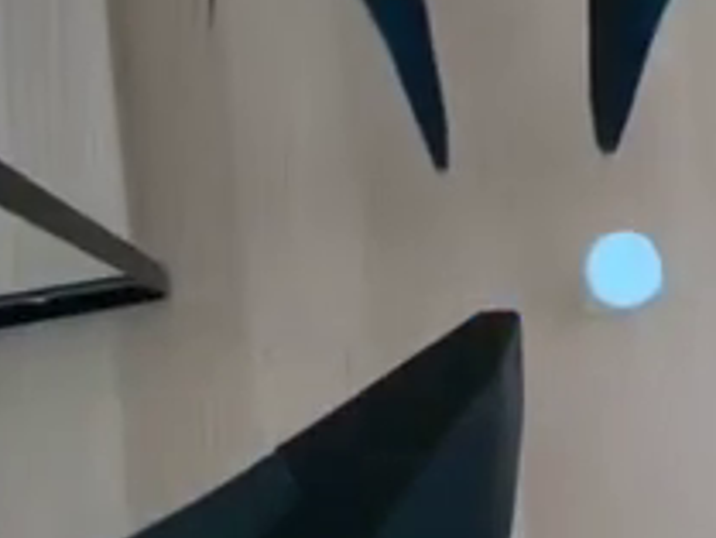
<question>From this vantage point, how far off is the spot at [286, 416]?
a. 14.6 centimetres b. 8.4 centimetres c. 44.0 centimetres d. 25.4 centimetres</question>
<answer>c.</answer>
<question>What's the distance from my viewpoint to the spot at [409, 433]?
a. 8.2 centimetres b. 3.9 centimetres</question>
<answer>a.</answer>
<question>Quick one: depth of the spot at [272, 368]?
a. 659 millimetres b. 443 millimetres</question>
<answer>b.</answer>
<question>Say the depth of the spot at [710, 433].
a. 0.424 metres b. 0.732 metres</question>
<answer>a.</answer>
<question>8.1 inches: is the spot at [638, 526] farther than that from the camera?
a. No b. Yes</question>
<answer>b.</answer>
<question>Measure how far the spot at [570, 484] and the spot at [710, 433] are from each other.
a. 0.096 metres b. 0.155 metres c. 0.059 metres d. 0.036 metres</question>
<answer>c.</answer>
